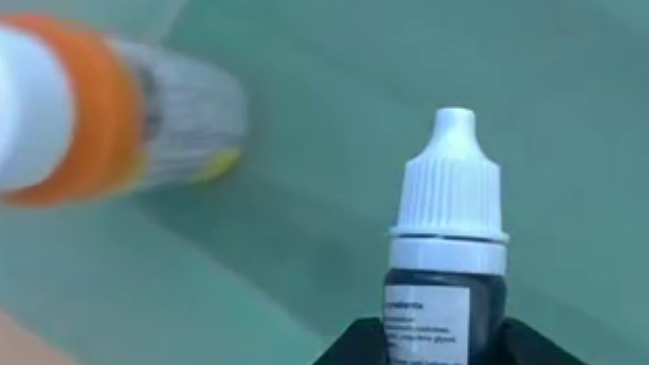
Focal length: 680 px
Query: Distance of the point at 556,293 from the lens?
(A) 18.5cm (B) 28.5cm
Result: (A) 18.5cm
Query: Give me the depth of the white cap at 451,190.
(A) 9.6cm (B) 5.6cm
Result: (A) 9.6cm
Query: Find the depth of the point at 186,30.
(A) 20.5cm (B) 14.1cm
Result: (A) 20.5cm
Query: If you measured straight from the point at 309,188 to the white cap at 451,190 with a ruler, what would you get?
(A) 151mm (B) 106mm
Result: (B) 106mm
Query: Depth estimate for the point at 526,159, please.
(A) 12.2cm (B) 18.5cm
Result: (B) 18.5cm
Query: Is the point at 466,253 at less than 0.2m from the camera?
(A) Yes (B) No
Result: (A) Yes
